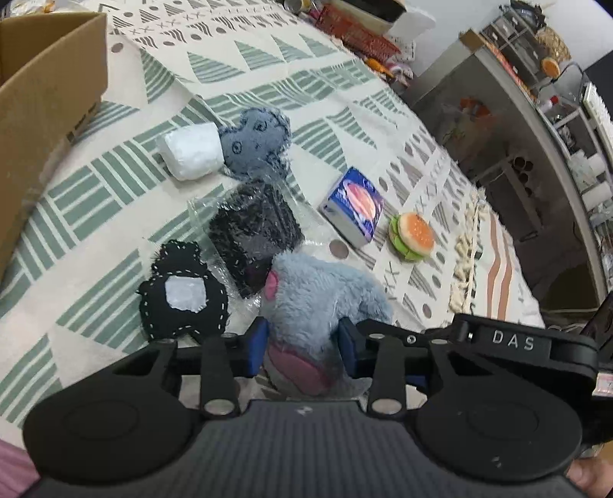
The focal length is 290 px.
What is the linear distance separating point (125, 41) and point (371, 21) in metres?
0.461

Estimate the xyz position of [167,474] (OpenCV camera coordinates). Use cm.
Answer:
(-2.5, 4.1, 3.6)

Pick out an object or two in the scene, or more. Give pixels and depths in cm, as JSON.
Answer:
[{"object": "grey desk", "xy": [509, 126], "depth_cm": 61.4}, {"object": "red basket", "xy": [360, 32], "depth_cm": 44.3}]

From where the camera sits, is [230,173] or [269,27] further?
[269,27]

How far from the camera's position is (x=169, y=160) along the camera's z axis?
6.84 inches

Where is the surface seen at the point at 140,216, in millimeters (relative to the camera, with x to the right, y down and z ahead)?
(-108, -26, 166)

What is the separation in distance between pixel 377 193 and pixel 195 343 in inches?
8.27

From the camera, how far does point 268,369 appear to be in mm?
163

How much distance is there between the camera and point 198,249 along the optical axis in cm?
17.4

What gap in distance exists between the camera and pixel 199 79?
0.244 metres

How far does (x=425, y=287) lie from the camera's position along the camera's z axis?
0.935 feet

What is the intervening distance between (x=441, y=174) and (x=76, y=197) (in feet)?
1.552

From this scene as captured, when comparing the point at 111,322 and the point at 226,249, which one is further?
the point at 226,249

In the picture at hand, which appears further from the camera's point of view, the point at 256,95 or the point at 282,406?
the point at 256,95

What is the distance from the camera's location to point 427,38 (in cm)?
65.9

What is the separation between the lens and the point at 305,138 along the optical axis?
0.263m

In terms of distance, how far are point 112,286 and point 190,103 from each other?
16.8 cm

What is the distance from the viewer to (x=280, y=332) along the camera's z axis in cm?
14.1
